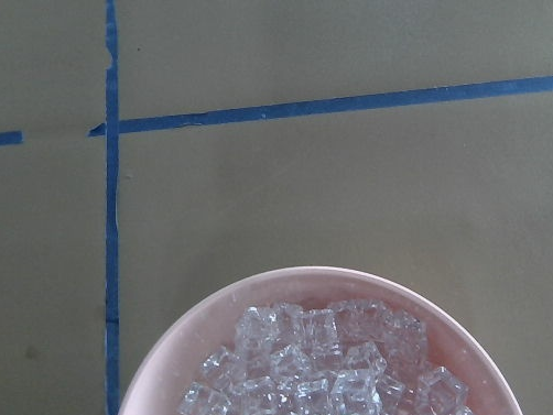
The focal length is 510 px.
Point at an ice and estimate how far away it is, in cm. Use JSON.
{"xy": [355, 396], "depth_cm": 28.4}
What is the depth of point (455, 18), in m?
0.35
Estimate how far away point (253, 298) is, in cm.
27.6
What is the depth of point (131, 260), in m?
0.36
